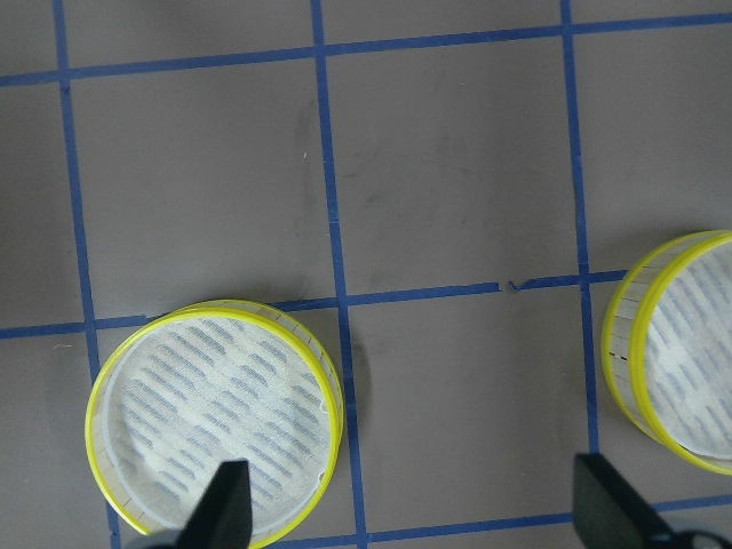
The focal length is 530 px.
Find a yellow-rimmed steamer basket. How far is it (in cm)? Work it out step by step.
Location: (224, 380)
Edges: (88, 404), (340, 435)
Apparent size = sqrt((340 - 88)^2 + (435 - 404)^2) = 254 px
Actual size: about 22.1 cm
Distance from the camera = focal length * actual size / apparent size = 530 * 22.1 / 254 = 46.1 cm
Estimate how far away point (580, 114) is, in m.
0.511
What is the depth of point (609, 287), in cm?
52.2
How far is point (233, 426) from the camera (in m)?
0.496
